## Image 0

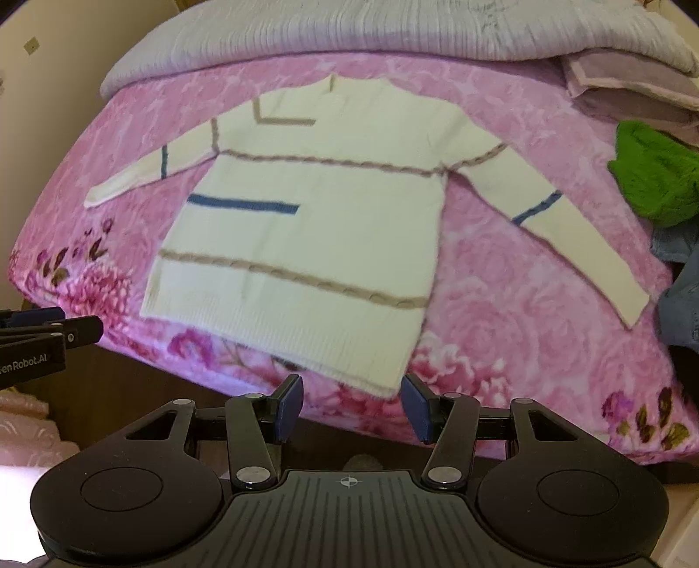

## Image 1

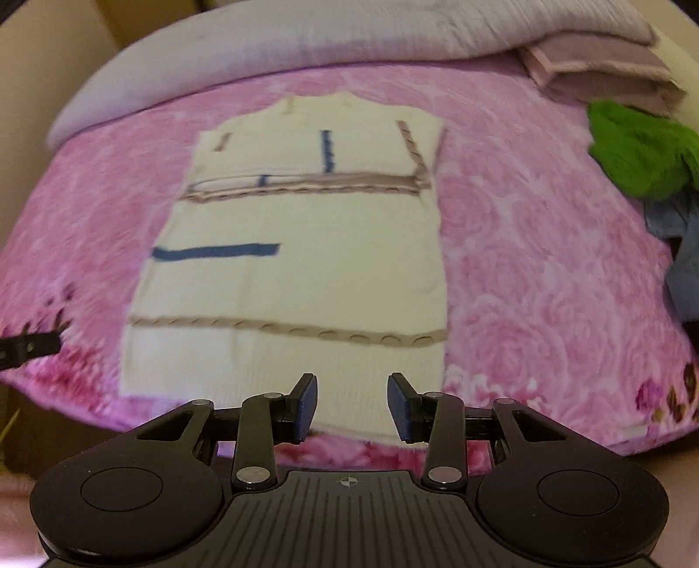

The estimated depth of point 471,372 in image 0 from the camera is 15.3 inches.
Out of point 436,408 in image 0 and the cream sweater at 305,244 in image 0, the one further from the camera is the cream sweater at 305,244 in image 0.
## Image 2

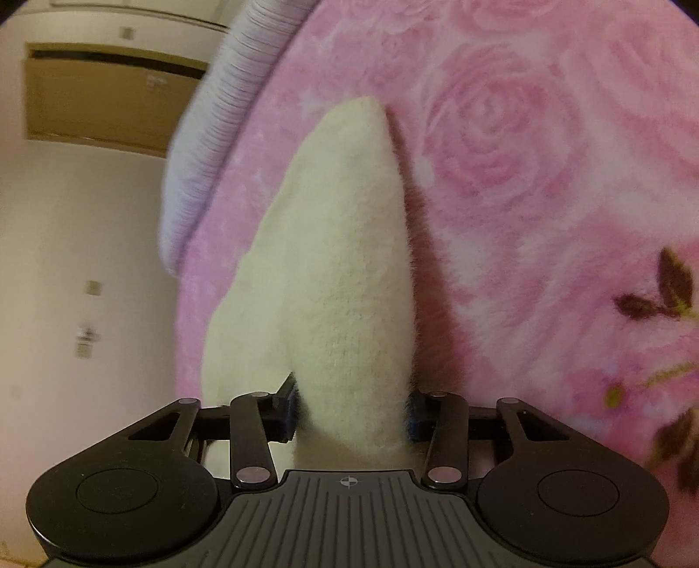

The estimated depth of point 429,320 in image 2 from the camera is 5.4 inches.
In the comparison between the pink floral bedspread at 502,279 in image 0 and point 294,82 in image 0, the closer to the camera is the pink floral bedspread at 502,279 in image 0.
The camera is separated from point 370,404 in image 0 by 15.6 inches.
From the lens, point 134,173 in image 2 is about 72.5 inches away.
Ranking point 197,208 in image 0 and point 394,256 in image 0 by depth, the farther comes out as point 197,208 in image 0.
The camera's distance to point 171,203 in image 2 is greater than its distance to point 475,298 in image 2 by 30.5 inches.
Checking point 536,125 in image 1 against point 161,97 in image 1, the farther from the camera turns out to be point 161,97 in image 1.
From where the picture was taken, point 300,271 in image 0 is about 17.8 inches away.
